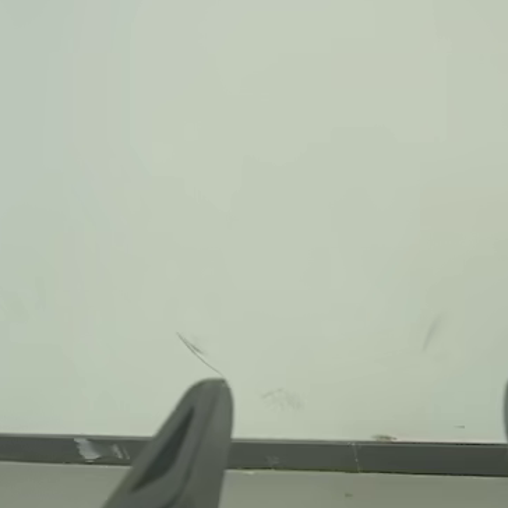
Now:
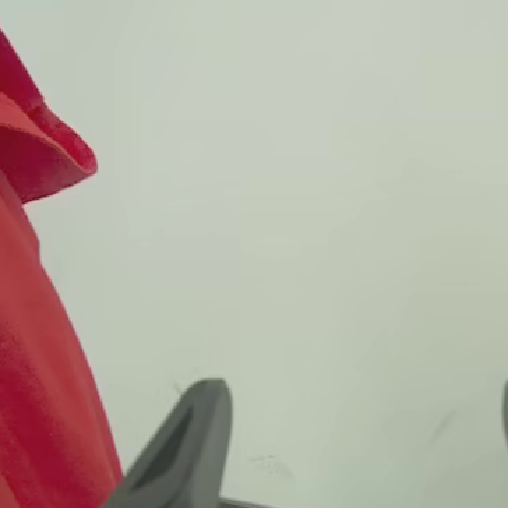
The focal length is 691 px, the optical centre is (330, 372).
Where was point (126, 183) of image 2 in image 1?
[106, 150]
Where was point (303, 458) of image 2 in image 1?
[309, 386]
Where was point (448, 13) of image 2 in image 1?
out of view
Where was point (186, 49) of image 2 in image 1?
[143, 12]
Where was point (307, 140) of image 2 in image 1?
[267, 78]
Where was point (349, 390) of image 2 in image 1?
[341, 311]
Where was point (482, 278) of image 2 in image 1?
[445, 181]
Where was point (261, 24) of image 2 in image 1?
out of view
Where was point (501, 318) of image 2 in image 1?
[469, 216]
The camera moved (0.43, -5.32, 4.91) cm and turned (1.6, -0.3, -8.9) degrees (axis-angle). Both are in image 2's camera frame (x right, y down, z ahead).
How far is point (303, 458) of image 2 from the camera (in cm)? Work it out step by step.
Same point in image 1: (309, 386)
Lens distortion: small
Corrected for the turn = (309, 386) rotated by (-1.6, 0.3, 8.9) degrees = (309, 402)
Parallax in y = 402 - 458 = -56 px
Pixels from centre = 402 - 372 = 30 px
Depth = (focal length * move down - pixels from centre * move ahead) / parallax = (691 * (-5.32) - 30 * 4.91) / (-56) = (-3676.12 - 147.3) / (-56) = -3823.42 / (-56) = 68.3 cm
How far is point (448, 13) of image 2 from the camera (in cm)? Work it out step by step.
Same point in image 1: out of view, so can't triangulate
Estimated depth: about 42.9 cm
